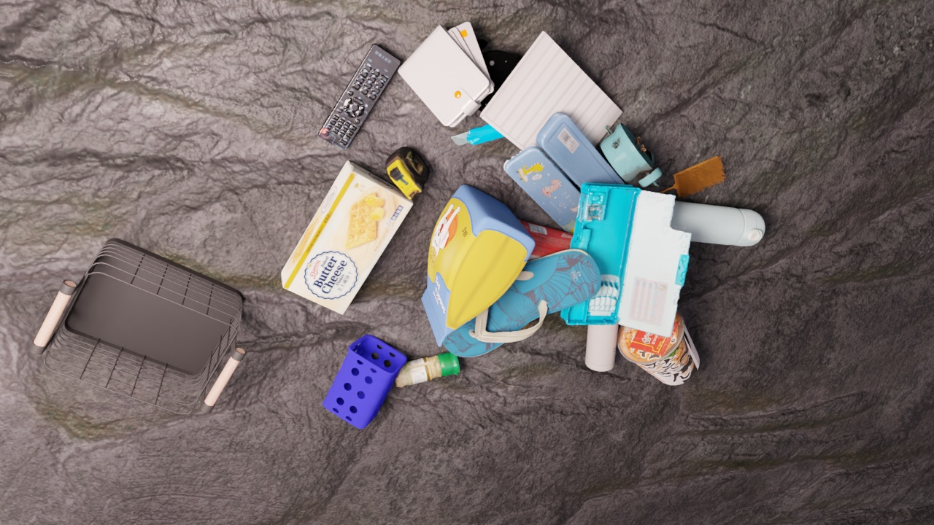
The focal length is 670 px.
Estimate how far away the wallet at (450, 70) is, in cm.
91.4
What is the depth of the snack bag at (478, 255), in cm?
100.7
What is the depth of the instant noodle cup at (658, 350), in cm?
120.5
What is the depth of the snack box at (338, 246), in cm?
99.6
